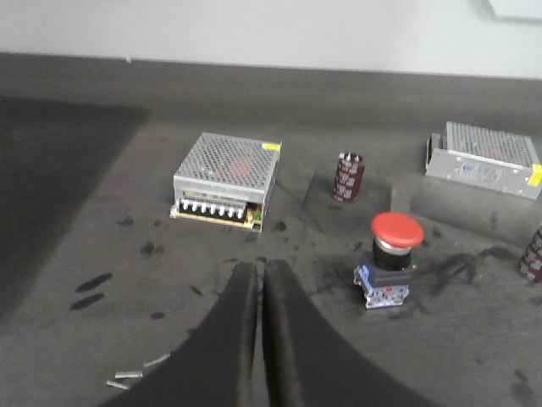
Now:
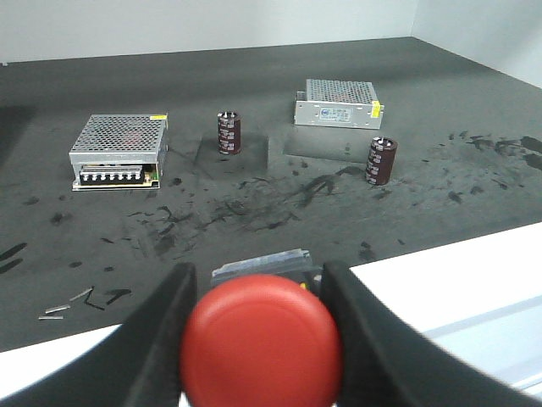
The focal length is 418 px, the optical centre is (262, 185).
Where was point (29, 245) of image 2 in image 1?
[114, 278]
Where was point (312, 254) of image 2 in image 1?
[446, 374]
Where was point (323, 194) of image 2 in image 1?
[461, 281]
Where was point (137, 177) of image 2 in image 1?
[239, 216]
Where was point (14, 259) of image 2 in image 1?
[96, 292]
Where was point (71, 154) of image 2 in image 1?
[175, 178]
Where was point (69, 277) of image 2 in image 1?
[148, 332]
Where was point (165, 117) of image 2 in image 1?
[278, 147]
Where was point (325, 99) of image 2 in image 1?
[470, 152]
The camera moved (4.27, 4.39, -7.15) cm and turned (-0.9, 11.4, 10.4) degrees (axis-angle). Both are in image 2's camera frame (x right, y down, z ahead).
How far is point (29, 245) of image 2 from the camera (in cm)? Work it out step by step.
Match in image 1: (114, 278)
Lens distortion: small
With the camera's turn undone = (114, 278) rotated by (0.9, -11.4, -10.4) degrees = (35, 315)
Parallax in y = 315 - 245 = 70 px
Pixels from centre = 315 - 185 = 130 px
Depth = (focal length * move down - pixels from centre * move ahead) / parallax = (418 * 4.39 - 130 * (-7.15)) / 70 = (1835.02 - (-929.5)) / 70 = 2764.52 / 70 = 39.5 cm
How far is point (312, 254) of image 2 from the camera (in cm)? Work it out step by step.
Match in image 1: (446, 374)
Lens distortion: small
With the camera's turn undone = (446, 374) rotated by (0.9, -11.4, -10.4) degrees = (381, 327)
Parallax in y = 327 - 254 = 73 px
Pixels from centre = 327 - 185 = 142 px
Depth = (focal length * move down - pixels from centre * move ahead) / parallax = (418 * 4.39 - 142 * (-7.15)) / 73 = (1835.02 - (-1015.3)) / 73 = 2850.32 / 73 = 39.0 cm
